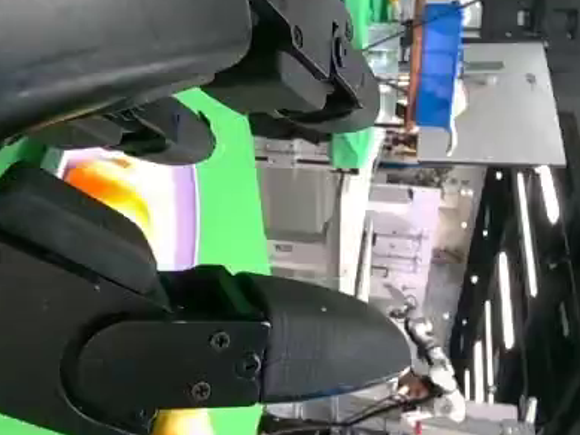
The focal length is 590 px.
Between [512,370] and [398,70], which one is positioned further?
[512,370]

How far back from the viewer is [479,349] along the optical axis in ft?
20.26

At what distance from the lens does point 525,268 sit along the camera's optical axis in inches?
230.76

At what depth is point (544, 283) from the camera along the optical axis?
5756mm

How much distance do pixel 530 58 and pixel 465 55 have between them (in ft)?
0.59

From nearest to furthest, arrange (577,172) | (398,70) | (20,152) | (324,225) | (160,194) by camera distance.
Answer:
(20,152), (160,194), (398,70), (324,225), (577,172)

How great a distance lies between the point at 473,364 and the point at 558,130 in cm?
516.6

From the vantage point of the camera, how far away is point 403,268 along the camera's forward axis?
6.78 meters

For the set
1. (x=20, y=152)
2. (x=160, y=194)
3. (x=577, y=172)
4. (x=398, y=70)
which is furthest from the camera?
(x=577, y=172)

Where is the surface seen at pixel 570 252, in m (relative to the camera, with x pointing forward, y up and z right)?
(5.483, -0.323, 2.565)

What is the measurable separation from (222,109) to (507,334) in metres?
5.98

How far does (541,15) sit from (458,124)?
1.03 m

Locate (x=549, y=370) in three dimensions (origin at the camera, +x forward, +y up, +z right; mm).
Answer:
(5724, -1475, 2485)

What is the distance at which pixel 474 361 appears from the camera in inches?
243.60

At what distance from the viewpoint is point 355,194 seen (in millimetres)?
1548

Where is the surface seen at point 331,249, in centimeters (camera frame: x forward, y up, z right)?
(146.9, -8.0, 10.2)

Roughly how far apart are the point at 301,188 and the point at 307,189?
0.61 inches

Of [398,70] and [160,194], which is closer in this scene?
[160,194]

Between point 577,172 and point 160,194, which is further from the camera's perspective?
point 577,172

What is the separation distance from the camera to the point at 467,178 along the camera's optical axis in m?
6.33

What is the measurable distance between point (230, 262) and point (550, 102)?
4.163 feet

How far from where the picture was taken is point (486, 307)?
20.314 ft

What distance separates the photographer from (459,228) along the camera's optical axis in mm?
6437
